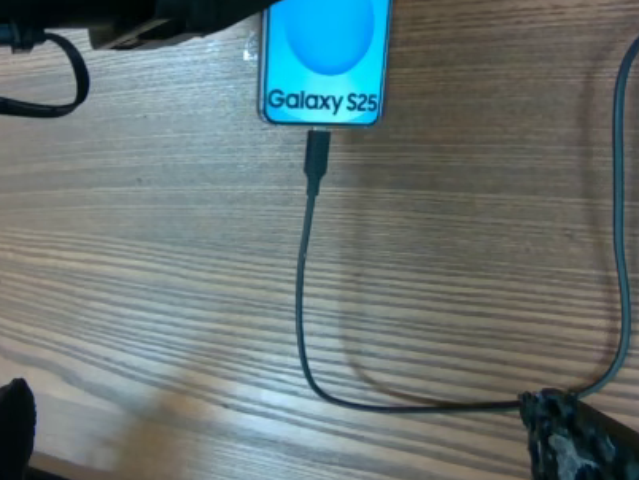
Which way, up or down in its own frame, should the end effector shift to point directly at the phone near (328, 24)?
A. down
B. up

B. up

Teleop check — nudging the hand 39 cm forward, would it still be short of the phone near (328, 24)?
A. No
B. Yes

A. No

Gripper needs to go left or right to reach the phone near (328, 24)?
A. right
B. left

A. right

